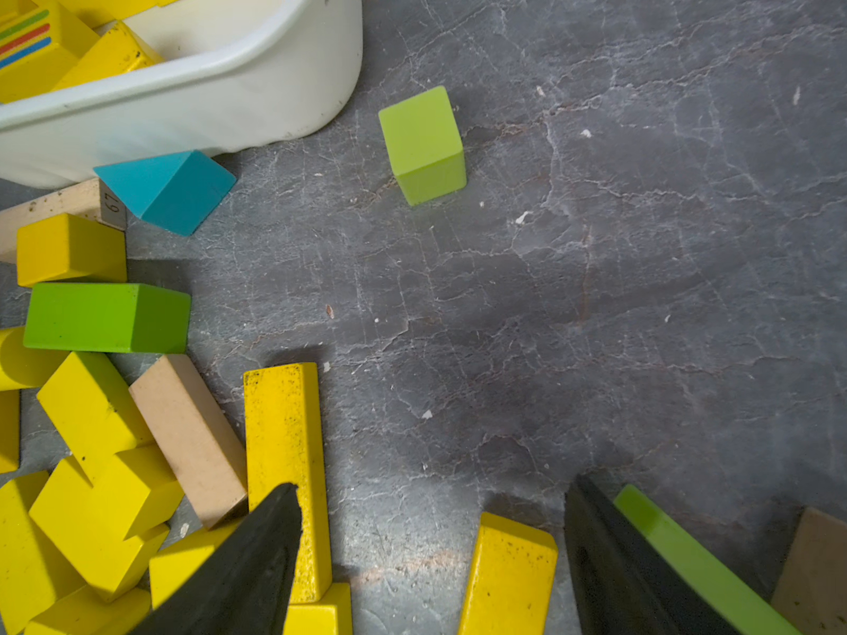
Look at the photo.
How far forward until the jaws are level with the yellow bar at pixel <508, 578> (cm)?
The yellow bar at pixel <508, 578>: 1.6 cm.
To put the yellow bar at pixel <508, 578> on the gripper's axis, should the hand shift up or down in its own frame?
You'd move down.
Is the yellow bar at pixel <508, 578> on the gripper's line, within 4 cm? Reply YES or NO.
NO.
